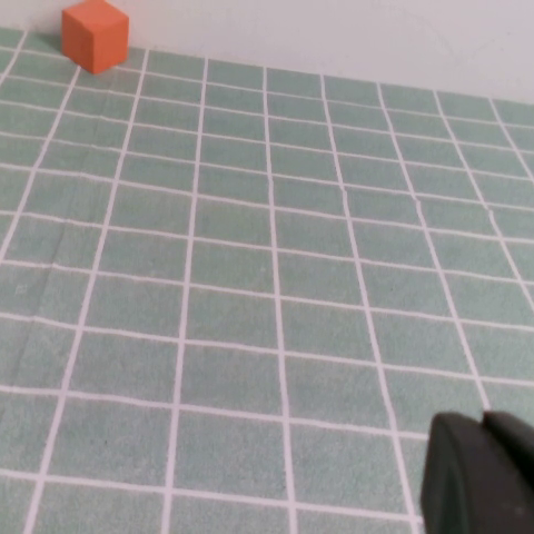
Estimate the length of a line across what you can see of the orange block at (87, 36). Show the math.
Real span ≈ 4.9 cm
Edges: (62, 36), (127, 36)
Span in the image = 127 − 62 = 65 px
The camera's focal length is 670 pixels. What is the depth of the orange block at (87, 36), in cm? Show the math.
Depth = focal length × real span ÷ span in the image = 670 × 4.9 ÷ 65 = 50.5 cm
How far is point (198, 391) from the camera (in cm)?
30.1
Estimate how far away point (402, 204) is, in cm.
44.7
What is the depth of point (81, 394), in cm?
28.8
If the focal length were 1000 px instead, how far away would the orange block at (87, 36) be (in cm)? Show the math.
Depth = focal length × real span ÷ span in the image = 1000 × 4.9 ÷ 65 = 75.4 cm
